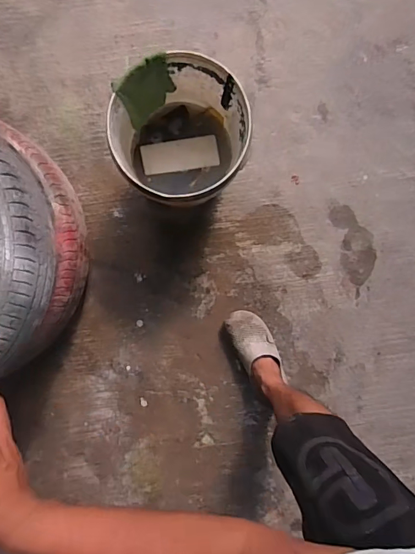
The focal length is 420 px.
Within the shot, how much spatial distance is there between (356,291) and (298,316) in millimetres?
182

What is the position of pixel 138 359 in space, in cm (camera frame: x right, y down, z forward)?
(-19.1, 22.8, 115.3)

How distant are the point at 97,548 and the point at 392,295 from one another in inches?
41.27

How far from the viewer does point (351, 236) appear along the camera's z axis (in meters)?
1.18

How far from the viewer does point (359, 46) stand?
1.17 metres

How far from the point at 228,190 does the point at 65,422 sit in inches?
30.89

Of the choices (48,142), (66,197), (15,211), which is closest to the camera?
(15,211)

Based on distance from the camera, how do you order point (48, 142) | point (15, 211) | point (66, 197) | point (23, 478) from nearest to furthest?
point (23, 478)
point (15, 211)
point (66, 197)
point (48, 142)

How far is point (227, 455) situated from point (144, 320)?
0.44 m

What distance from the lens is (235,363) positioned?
117.0cm

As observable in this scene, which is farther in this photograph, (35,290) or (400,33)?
(400,33)

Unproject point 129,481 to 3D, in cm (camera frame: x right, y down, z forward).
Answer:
(-21.8, 56.7, 115.9)

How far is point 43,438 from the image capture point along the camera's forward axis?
1.13 metres

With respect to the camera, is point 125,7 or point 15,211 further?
point 125,7

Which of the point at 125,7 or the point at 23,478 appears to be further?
the point at 125,7

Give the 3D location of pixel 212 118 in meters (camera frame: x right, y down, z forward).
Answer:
(0.012, -0.397, 1.046)

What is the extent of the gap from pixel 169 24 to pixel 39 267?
801mm

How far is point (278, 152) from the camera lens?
1160 millimetres

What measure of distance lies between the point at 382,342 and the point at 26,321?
949 millimetres

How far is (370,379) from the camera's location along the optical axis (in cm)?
120.5

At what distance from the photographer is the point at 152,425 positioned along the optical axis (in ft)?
3.79

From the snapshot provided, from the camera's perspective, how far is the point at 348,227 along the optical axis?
46.65 inches

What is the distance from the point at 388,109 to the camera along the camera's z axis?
1170mm
